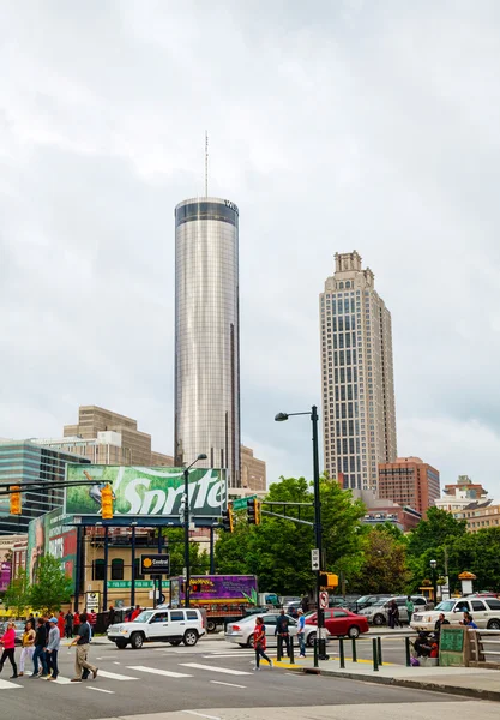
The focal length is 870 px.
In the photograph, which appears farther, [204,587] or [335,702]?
[204,587]

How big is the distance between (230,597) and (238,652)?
20.1 m

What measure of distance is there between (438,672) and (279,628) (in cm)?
883

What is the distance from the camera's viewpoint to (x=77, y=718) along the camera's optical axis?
17.1 meters

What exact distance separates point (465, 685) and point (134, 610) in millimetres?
36349

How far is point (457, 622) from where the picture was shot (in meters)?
42.5

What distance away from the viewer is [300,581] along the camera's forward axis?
250 feet

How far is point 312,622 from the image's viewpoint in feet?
136

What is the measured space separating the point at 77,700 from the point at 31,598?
60670 millimetres

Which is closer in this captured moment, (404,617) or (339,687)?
(339,687)

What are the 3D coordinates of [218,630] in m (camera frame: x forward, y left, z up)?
(59.34, 2.13, -18.47)

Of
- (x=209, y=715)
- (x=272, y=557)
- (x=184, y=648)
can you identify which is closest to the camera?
(x=209, y=715)

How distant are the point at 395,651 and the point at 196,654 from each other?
8.31 meters

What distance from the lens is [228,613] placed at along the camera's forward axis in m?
57.7

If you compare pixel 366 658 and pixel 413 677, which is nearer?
pixel 413 677

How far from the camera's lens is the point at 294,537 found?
248ft

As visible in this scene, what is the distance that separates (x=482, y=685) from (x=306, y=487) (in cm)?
5728

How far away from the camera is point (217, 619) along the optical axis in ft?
190

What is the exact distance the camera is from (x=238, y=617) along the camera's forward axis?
57.8m

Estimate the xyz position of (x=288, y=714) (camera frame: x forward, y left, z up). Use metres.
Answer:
(17.33, -0.77, -7.07)

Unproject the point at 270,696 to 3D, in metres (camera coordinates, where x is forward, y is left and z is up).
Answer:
(21.02, -0.49, -8.14)

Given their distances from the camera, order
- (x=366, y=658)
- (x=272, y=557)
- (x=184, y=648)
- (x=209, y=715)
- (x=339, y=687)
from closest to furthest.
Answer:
1. (x=209, y=715)
2. (x=339, y=687)
3. (x=366, y=658)
4. (x=184, y=648)
5. (x=272, y=557)

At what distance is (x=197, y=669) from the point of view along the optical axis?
29.8 metres
